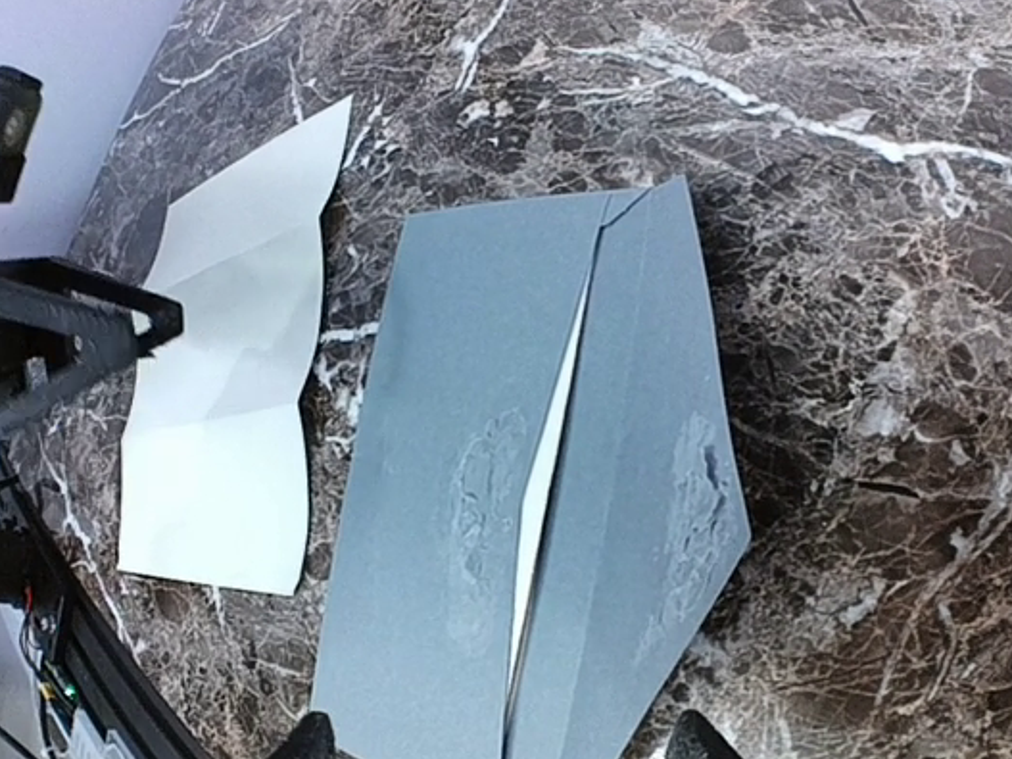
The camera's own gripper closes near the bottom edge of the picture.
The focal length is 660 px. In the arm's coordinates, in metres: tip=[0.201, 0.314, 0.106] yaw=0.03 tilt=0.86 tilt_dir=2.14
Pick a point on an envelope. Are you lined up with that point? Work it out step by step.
Envelope: at (544, 535)
Where the gripper would land if lowered straight down: (648, 681)
Gap right in the image ≈ -0.042 m
Gap up in the image ≈ 0.041 m
Image right, in the arm's axes = (cos(yaw), sin(yaw)) = (cos(0.03), sin(0.03)) = (1.000, 0.030)
Image up, in the arm's axes = (-sin(yaw), cos(yaw)) = (-0.030, 1.000)
Move = gap right × image right + gap up × image up = -0.042 × (1.000, 0.030) + 0.041 × (-0.030, 1.000) = (-0.043, 0.040) m
Target = tip + move = (0.201, 0.314) + (-0.043, 0.040) = (0.158, 0.354) m
Distance to move = √((-0.043)² + 0.040²) = 0.059 m
Lined up (within 0.02 m)? 0.059 ≥ 0.02, so no
